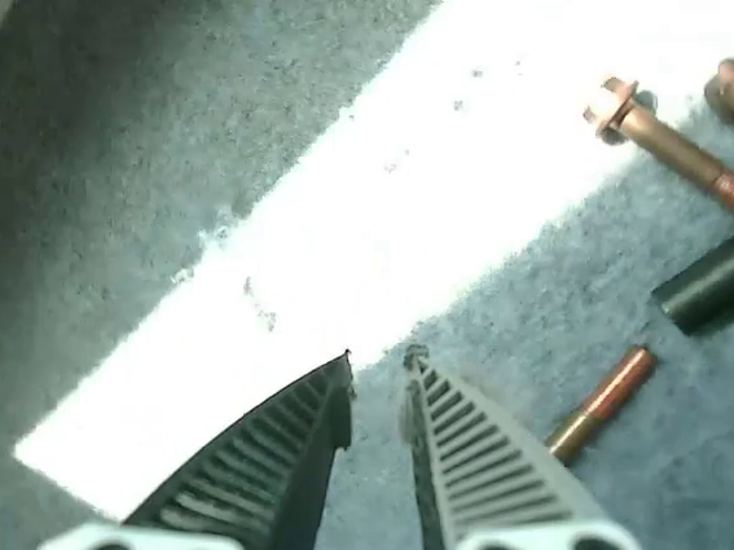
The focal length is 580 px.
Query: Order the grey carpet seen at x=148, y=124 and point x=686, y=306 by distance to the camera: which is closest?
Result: Point x=686, y=306
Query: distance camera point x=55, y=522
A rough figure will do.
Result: Roughly 30 centimetres
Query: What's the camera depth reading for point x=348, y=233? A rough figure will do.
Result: Roughly 24 centimetres
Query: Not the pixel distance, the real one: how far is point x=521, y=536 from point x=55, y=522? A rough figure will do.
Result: Roughly 31 centimetres
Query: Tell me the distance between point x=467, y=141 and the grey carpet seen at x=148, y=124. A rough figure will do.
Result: Roughly 15 centimetres
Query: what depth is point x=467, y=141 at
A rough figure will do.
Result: Roughly 22 centimetres
